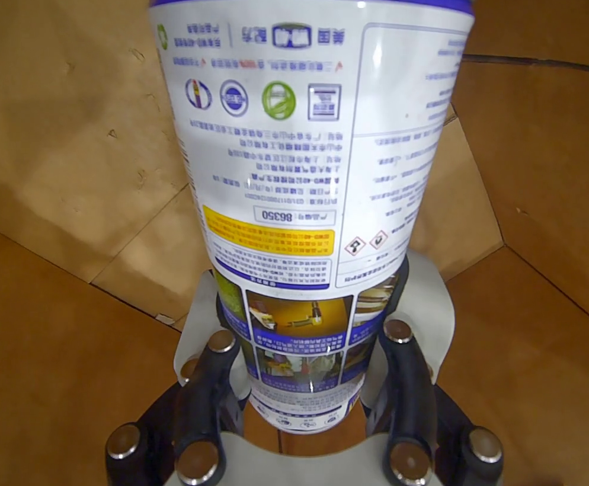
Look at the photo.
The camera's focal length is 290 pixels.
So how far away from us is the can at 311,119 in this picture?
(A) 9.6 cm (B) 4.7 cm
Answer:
B
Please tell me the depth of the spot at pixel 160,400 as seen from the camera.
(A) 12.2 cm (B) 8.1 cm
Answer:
B
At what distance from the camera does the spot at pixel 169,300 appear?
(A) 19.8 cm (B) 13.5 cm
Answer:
A
